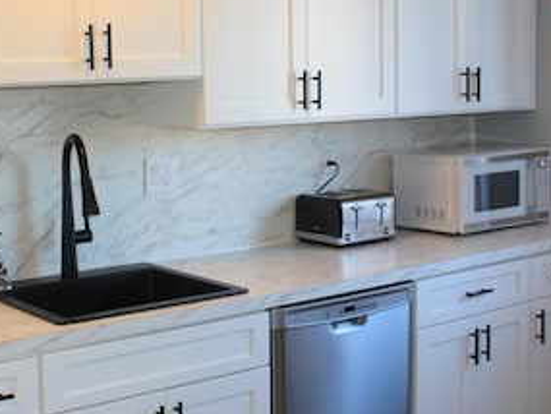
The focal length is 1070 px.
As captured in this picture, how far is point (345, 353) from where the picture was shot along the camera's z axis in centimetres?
345

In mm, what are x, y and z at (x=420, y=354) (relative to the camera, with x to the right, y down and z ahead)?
(488, 504, 3733)

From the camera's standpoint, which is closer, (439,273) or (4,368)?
(4,368)

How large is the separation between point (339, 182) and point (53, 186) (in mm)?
1328

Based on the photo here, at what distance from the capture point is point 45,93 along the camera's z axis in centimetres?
341

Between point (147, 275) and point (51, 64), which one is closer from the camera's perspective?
point (51, 64)

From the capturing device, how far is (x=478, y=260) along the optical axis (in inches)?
153

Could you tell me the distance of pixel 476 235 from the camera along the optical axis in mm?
4212

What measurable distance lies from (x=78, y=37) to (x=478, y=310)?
1.77 metres

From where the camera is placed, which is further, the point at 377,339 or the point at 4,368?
the point at 377,339

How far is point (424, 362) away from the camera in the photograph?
12.3 ft

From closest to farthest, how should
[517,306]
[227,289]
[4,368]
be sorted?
[4,368] < [227,289] < [517,306]

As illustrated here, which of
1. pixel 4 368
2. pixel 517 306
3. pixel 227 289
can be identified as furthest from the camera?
pixel 517 306

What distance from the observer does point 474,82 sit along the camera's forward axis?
4.33 metres

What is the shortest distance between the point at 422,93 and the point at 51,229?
1531 mm

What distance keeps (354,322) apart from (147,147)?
0.93 m

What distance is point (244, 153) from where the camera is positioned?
3997 millimetres

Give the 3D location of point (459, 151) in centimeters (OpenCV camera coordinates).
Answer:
(73, -22, 444)

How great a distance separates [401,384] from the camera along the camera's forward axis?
3646 millimetres

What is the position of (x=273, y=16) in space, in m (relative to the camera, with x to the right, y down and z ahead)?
(-0.01, -0.64, 3.59)

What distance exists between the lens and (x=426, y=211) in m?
4.29

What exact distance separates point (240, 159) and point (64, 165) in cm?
85

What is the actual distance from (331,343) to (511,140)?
5.61 feet
